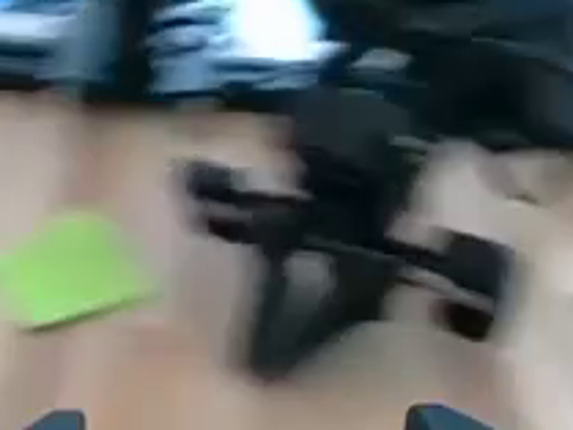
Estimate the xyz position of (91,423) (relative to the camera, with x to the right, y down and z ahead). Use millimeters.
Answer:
(-91, 97, 401)

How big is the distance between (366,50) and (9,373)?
0.243 m

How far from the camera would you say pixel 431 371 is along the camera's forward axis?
480mm

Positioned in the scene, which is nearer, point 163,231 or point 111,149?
point 163,231

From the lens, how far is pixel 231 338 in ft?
1.561

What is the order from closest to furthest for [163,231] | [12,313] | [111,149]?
1. [12,313]
2. [163,231]
3. [111,149]

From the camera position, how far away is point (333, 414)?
43.5 centimetres

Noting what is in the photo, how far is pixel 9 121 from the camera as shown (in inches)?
26.45

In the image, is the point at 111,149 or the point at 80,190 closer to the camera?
the point at 80,190

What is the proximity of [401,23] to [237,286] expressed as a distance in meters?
0.172

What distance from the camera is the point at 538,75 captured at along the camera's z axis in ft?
1.444

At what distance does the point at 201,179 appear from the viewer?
19.33 inches

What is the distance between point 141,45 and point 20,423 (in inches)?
15.22

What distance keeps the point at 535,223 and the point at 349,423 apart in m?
0.280

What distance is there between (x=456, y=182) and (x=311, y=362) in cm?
26.9

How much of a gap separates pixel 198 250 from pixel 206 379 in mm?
124

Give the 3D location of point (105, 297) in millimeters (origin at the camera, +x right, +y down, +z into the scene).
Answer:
(-102, 46, 487)

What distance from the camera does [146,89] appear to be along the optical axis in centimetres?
71.8

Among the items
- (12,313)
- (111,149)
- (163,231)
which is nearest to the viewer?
(12,313)

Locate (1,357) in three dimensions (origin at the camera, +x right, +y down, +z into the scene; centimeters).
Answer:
(-14.4, 7.2, 43.0)

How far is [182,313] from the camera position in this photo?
1.604 feet

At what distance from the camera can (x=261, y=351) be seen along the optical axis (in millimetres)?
444

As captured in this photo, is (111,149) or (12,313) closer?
(12,313)
